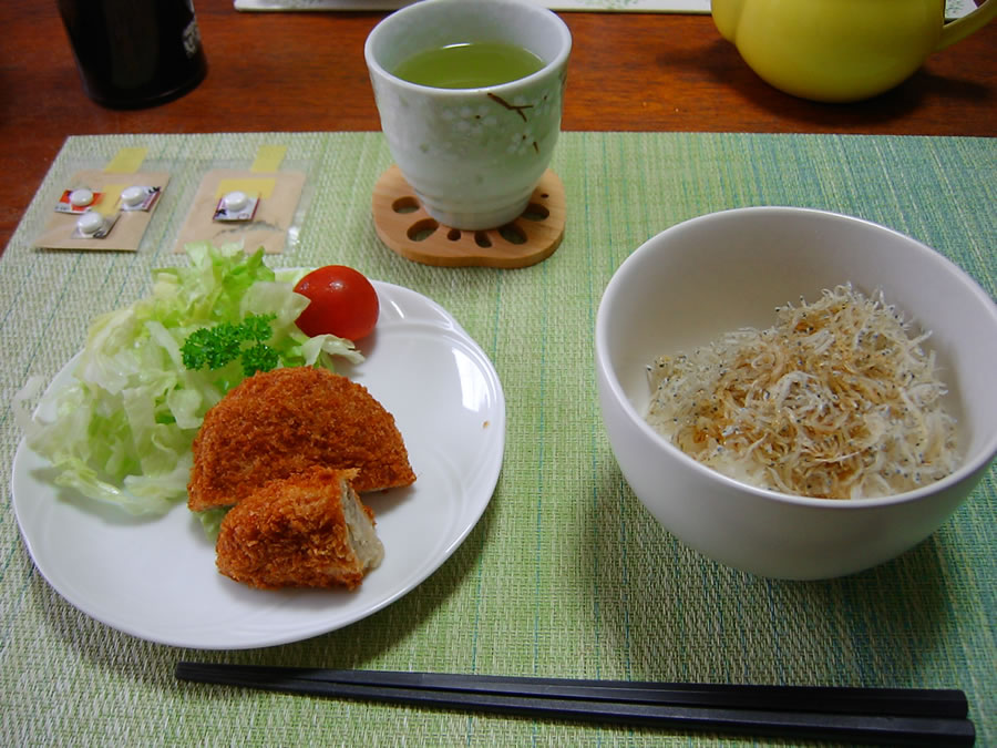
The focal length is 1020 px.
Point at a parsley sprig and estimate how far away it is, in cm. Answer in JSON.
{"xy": [233, 346], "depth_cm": 44.2}
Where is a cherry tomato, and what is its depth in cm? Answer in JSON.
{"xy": [338, 303], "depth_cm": 46.5}
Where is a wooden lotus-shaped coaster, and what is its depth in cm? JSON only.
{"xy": [469, 245], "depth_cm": 53.1}
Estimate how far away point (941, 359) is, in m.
0.389
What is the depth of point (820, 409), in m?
0.377
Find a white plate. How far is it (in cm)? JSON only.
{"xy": [184, 559], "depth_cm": 39.8}
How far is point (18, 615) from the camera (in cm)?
40.2
